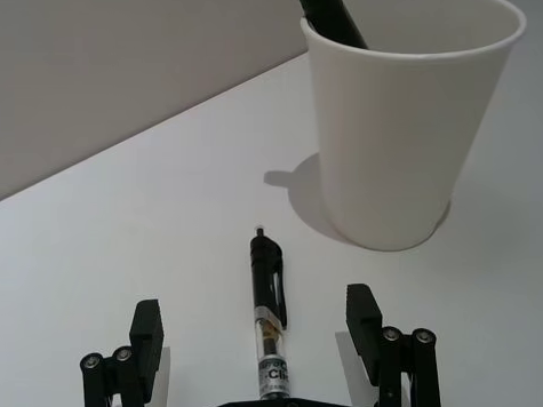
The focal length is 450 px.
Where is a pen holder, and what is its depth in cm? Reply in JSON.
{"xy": [406, 119], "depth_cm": 17.6}
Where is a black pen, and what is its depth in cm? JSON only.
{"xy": [268, 308], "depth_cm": 19.6}
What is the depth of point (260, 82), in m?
0.390
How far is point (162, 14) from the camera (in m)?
0.325
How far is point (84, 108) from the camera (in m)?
0.313
